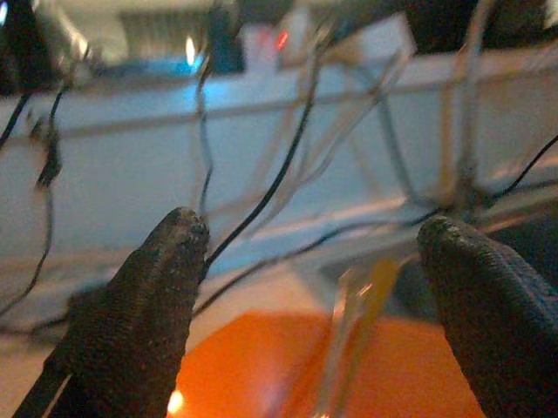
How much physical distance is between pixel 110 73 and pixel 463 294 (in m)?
0.387

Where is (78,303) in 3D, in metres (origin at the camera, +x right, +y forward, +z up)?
(-0.210, 0.362, -0.095)

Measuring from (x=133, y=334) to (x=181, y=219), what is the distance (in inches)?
1.38

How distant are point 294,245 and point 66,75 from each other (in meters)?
0.322

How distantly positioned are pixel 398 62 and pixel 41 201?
0.452m

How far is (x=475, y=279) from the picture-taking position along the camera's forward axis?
0.075 m

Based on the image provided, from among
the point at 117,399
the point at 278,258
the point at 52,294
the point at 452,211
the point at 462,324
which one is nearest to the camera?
the point at 117,399

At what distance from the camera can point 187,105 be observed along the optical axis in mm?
397

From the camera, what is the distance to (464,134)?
0.525 m

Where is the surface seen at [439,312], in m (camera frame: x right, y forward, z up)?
(0.039, 0.088, -0.025)

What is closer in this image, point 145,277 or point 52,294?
point 145,277

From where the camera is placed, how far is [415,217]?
1.766 ft

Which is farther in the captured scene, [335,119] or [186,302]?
[335,119]

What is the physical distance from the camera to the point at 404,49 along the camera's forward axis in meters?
0.451

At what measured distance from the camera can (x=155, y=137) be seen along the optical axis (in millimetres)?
400

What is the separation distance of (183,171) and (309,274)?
0.193 metres

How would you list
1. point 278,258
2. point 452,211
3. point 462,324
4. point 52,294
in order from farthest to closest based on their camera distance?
point 452,211 > point 278,258 > point 52,294 > point 462,324

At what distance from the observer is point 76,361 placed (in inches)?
2.18

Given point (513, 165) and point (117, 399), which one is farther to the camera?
point (513, 165)

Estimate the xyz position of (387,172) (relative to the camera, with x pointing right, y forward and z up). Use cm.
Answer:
(15.7, 53.0, 5.8)

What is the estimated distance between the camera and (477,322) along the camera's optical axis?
7.5 cm

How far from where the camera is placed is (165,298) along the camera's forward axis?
0.234ft
